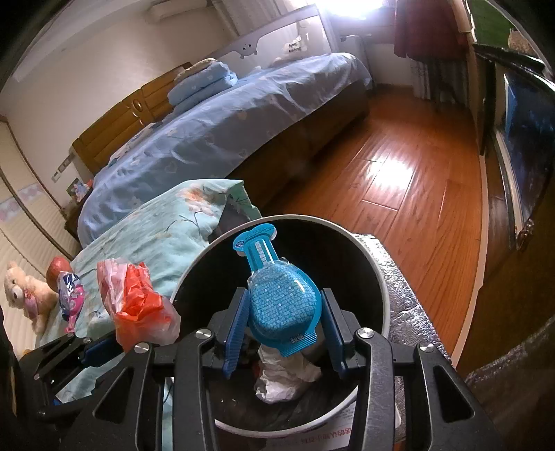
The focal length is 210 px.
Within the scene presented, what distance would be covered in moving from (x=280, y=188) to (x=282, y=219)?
0.757 metres

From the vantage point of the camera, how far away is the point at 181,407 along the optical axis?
41 millimetres

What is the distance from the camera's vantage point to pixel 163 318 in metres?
0.109

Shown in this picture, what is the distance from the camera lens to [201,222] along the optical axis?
29.5cm

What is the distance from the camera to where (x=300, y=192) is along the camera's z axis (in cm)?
97.0

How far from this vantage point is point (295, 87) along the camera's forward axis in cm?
75.6

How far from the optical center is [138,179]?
494 millimetres

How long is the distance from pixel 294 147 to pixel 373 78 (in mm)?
1718

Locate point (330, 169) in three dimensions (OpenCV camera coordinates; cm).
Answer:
(24.6, -34.5, 101.3)

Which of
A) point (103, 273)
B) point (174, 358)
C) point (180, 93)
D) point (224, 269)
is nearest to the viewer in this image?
point (174, 358)

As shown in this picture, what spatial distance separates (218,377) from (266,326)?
0.043 metres

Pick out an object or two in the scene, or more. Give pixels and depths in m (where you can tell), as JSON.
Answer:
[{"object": "teddy bear", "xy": [24, 294]}, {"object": "open bin", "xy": [378, 277], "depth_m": 0.143}, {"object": "blue blister pack", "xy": [277, 301], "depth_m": 0.112}, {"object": "red ball", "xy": [59, 266]}]

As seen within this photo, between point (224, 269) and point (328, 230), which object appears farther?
point (224, 269)

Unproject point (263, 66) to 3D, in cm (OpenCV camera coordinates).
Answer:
(-17.3, -167.2, 157.7)

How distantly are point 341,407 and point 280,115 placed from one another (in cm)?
88.3

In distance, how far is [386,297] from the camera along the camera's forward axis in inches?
5.13

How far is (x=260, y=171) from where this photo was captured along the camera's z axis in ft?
2.675

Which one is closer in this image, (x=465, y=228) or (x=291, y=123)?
(x=465, y=228)
